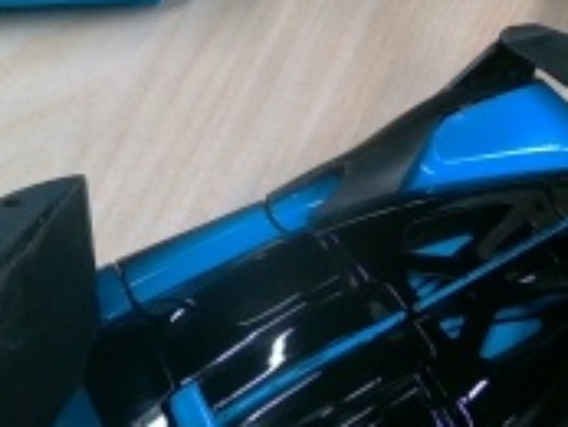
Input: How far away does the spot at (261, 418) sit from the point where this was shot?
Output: Around 8.4cm.
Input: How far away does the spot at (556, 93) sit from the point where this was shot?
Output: Around 11.8cm.
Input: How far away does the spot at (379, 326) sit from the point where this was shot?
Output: Around 9.0cm.
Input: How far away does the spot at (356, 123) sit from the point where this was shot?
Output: Around 15.0cm.
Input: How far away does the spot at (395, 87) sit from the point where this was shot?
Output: Around 15.6cm.
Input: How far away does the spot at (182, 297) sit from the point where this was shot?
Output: Around 9.8cm.
